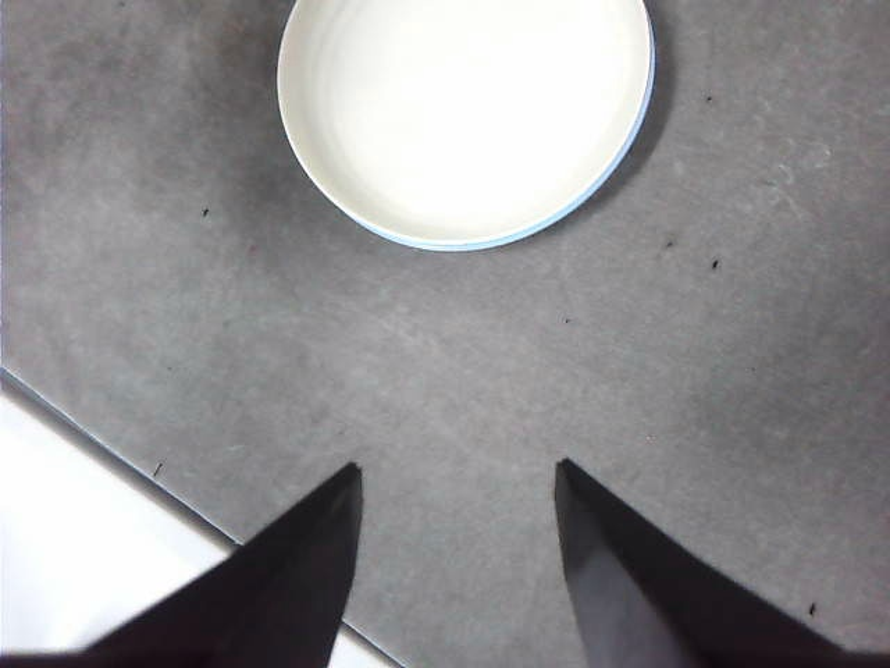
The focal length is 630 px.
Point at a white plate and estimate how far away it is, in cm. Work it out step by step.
Pixel: (466, 113)
Endpoints: (284, 125), (640, 125)
Span in pixels = 640 − 284 = 356 px
Actual span ≈ 19.7 cm
Depth = focal length × actual span / span in pixels = 630 × 19.7 / 356 = 34.9 cm
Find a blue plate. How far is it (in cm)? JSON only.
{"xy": [633, 132], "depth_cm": 31.4}
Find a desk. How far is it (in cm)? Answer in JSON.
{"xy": [723, 362], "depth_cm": 30.7}
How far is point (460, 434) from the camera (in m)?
0.331
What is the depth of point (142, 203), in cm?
40.7
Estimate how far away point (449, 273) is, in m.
0.351
